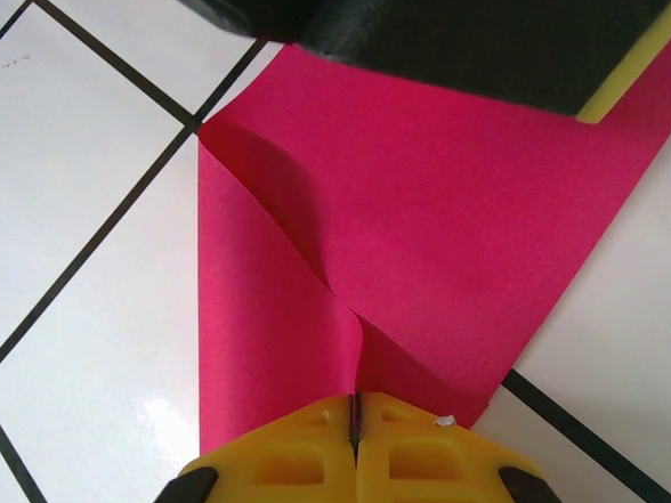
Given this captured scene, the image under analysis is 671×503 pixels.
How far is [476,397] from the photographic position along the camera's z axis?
0.296 ft

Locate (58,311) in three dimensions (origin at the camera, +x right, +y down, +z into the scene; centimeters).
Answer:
(-7.9, 1.7, 12.9)

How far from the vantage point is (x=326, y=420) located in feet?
0.259

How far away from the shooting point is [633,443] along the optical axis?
82 millimetres

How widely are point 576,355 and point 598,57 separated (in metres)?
0.059

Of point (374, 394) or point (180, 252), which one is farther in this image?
point (180, 252)

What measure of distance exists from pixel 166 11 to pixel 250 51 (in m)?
0.039

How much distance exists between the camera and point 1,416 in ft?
0.412

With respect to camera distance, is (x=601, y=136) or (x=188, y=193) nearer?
(x=601, y=136)

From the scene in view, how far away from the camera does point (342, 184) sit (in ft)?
0.361

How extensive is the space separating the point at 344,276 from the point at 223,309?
0.031 meters

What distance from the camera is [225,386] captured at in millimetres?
105

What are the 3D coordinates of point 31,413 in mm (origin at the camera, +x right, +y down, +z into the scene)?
(-83, 44, 123)

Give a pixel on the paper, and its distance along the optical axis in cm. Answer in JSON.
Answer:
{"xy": [438, 205], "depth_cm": 10.2}

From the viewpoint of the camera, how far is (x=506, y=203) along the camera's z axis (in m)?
0.098

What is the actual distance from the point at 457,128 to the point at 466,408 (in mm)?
62

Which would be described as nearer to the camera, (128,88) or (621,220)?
(621,220)

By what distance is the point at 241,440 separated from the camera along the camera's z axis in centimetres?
7.2
